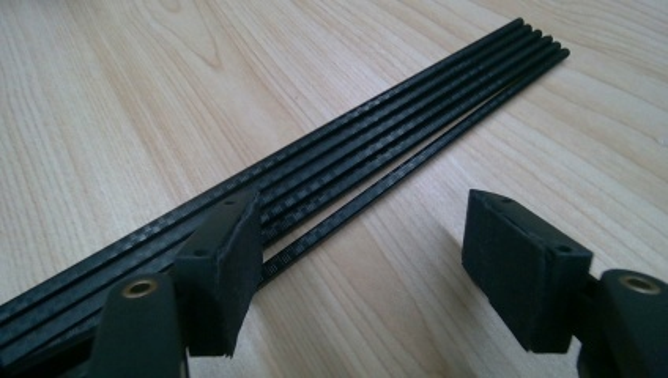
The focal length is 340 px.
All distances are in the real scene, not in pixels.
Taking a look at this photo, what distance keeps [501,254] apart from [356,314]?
0.147ft

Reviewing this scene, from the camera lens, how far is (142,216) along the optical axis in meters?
0.117

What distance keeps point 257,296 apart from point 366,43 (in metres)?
0.114

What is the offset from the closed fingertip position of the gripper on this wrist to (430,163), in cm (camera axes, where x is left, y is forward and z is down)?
(-2.6, 0.9, -1.6)

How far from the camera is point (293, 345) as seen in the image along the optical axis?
97 mm

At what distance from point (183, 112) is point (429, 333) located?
0.394 feet

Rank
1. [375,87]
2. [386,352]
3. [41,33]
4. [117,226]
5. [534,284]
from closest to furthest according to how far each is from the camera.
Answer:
[534,284] → [386,352] → [117,226] → [375,87] → [41,33]

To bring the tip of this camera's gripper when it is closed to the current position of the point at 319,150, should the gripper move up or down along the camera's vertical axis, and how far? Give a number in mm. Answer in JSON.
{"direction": "up", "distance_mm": 20}

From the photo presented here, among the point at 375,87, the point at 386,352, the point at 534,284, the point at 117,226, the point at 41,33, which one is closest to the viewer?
the point at 534,284

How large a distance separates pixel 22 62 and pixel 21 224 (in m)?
0.086

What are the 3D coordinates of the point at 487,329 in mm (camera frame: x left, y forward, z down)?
(-44, 96, 40)

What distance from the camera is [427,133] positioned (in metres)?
0.124

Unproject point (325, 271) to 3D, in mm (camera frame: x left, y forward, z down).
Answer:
(3, 106, 26)

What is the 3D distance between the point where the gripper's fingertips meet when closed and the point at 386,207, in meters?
0.009

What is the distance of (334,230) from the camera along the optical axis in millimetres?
112

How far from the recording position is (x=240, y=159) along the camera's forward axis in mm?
126

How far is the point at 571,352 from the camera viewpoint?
0.082 metres

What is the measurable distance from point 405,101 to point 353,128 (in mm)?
24

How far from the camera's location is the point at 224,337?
66 mm

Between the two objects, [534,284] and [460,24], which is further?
[460,24]

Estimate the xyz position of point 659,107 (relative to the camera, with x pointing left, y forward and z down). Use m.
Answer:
(-0.122, 0.128, -0.030)

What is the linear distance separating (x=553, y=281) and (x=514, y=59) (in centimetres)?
10.9

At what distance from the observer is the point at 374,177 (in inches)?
4.75

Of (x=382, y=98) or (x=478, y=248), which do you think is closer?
(x=478, y=248)

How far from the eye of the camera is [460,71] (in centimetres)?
13.8

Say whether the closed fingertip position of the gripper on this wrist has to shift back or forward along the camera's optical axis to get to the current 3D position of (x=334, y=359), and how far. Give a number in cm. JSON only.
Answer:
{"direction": "back", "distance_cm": 1.8}

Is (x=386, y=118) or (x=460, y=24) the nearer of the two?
(x=386, y=118)
